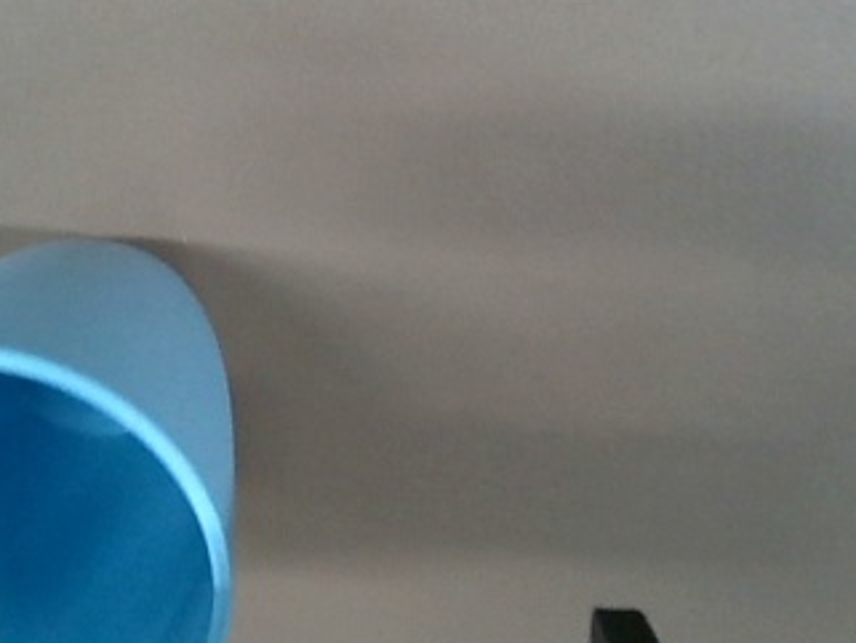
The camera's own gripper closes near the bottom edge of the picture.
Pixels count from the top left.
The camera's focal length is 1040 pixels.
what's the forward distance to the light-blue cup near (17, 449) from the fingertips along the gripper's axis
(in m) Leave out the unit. 0.082
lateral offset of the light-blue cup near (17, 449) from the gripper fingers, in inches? 2.8 left
